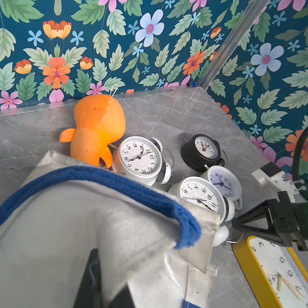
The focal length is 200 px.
- So how far is the point at (181,97) from the point at (221,261) (mm)?
- 485 millimetres
- Next: the point at (198,118) or the point at (303,280), which is closer to the camera?
- the point at (303,280)
- Distance of the point at (206,37) relative to the point at (198,118) (mm)?
- 233 millimetres
- Give the depth of the point at (221,261) relative to the camera. [mm]
- 452 millimetres
- delta depth the point at (267,127) vs the point at (290,217) (mm)?
- 325 millimetres
